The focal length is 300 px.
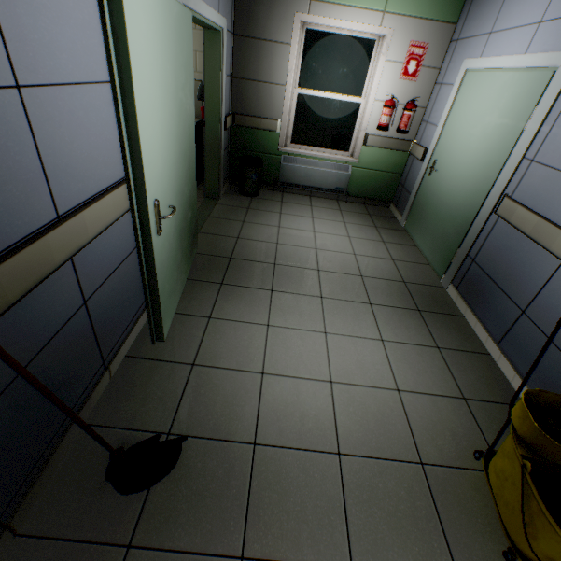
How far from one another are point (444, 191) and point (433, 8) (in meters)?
2.49

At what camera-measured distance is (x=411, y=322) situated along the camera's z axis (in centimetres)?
286

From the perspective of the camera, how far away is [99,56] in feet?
4.71

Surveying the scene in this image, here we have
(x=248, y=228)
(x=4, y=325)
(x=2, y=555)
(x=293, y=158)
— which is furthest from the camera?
(x=293, y=158)

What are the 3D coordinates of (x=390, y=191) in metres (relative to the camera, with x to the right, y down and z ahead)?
(1.96, -1.58, 5.36)

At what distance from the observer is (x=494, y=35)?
3.24 meters

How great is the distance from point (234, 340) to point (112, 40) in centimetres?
189

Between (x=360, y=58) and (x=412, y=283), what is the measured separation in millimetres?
3476

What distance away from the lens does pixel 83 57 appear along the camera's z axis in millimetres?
1330

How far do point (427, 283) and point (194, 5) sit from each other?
3.51m

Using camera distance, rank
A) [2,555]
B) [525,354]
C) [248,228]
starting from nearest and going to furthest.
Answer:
[2,555] < [525,354] < [248,228]

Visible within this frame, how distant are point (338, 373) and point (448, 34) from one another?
191 inches

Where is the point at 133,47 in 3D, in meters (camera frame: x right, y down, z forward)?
(-0.63, -1.00, 1.28)

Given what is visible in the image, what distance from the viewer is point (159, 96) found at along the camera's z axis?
165cm

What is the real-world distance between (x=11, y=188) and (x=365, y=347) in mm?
2383

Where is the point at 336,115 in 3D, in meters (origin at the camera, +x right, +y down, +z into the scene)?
(0.90, -2.66, 4.82)

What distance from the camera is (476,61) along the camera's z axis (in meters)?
3.45

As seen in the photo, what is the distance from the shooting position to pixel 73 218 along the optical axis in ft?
4.36

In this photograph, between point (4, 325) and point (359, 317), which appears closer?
point (4, 325)

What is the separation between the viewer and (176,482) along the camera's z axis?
60.3 inches

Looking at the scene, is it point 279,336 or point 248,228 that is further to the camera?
point 248,228

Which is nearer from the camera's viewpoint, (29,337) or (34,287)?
(34,287)

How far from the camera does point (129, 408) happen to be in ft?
5.94
